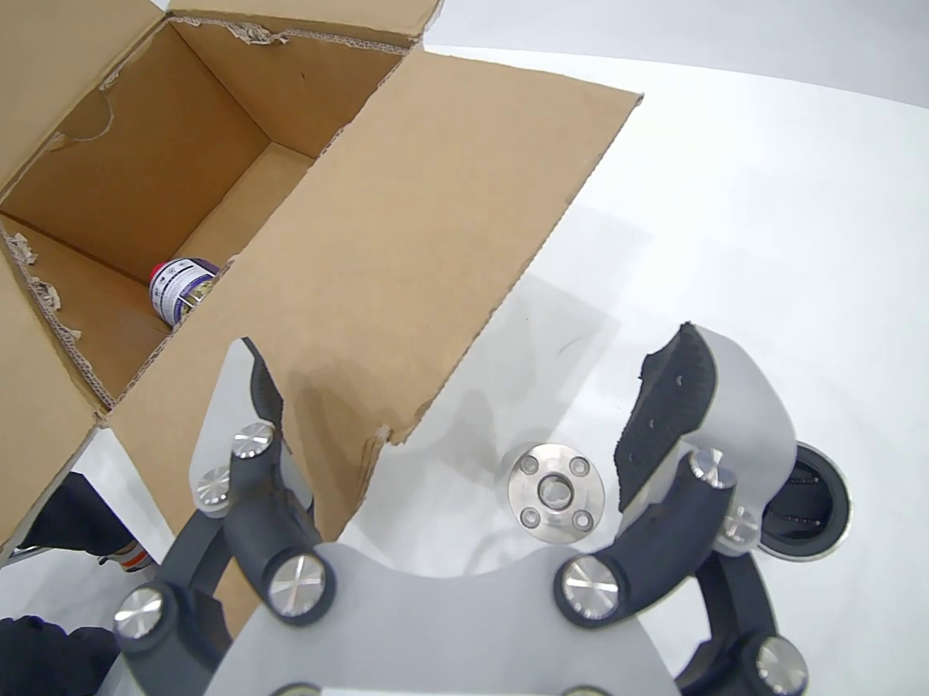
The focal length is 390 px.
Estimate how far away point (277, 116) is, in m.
0.377
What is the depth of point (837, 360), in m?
0.226
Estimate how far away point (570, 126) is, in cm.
13.9
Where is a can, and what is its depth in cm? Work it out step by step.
Pixel: (180, 284)
Endpoints: (154, 310), (198, 258)
Size in pixels = √((198 − 154)² + (310 − 258)²) = 68 px
True size ≈ 5.6 cm
Distance = focal length × true size ÷ size in pixels = 390 × 5.6 ÷ 68 = 32.1 cm
